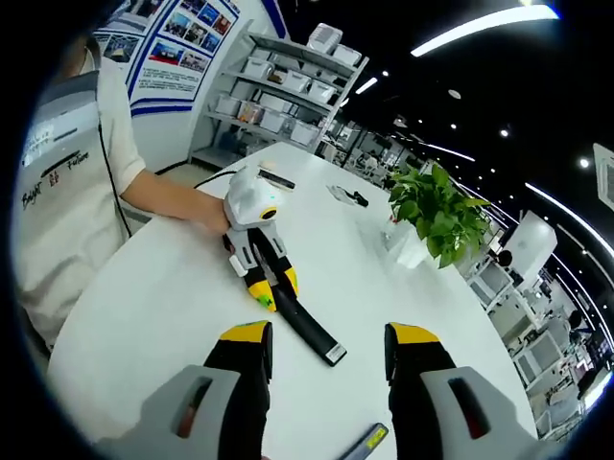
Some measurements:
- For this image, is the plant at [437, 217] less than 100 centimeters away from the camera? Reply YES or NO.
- YES.
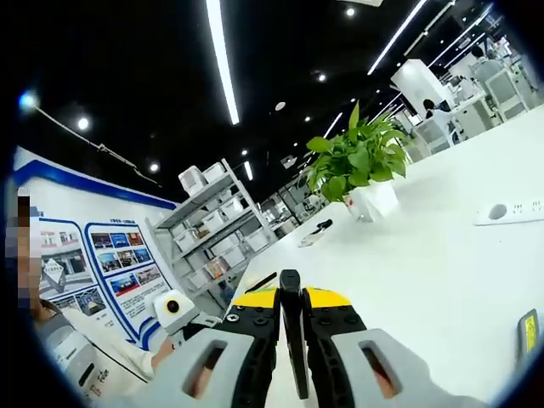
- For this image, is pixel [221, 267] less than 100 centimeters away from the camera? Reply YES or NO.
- NO.
